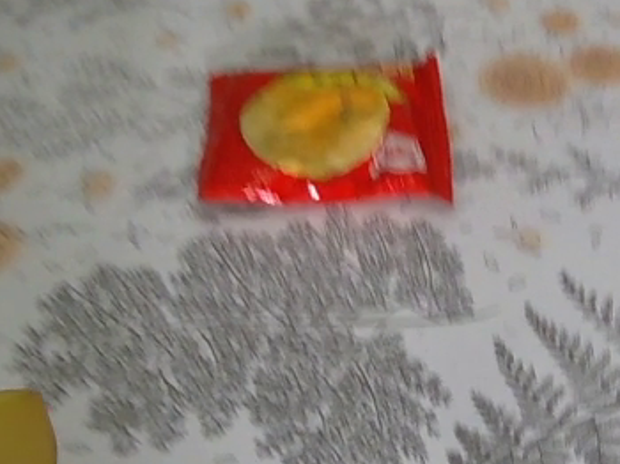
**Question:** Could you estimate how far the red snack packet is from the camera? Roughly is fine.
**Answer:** 28 cm from the camera.

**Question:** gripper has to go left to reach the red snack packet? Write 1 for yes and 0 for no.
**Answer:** 1

